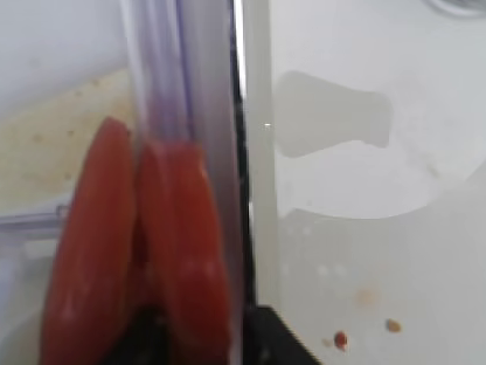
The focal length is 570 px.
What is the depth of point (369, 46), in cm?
13.2
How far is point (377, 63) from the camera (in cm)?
13.4
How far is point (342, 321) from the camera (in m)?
0.16
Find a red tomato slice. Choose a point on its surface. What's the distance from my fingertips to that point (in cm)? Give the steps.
Where the fingertips would meet: at (208, 348), depth: about 12.1 cm
Red tomato slice: at (87, 308), depth: about 9.7 cm
Forward = object depth - fingertip depth = 9.7 - 12.1 = -2.4 cm
Right of the fingertips: about -2.1 cm
Down from the fingertips: about -1.2 cm
Total distance = sqrt(forward^2 + right^2 + down^2) = sqrt((-2.4)^2 + (-2.1)^2 + (-1.2)^2) = 3.4 cm
